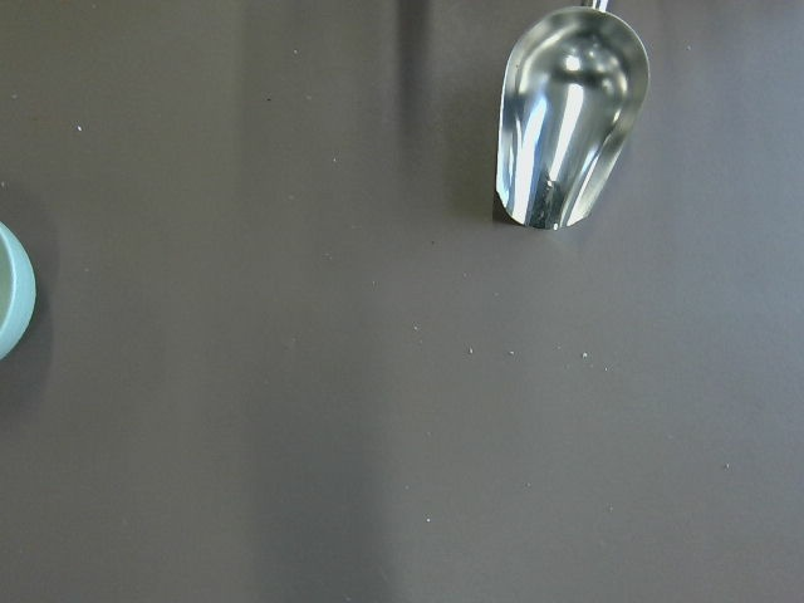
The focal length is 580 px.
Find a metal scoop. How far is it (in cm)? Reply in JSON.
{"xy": [575, 72], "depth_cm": 41.9}
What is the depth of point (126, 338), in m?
0.433
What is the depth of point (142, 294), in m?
0.436
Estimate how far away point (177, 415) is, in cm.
42.4
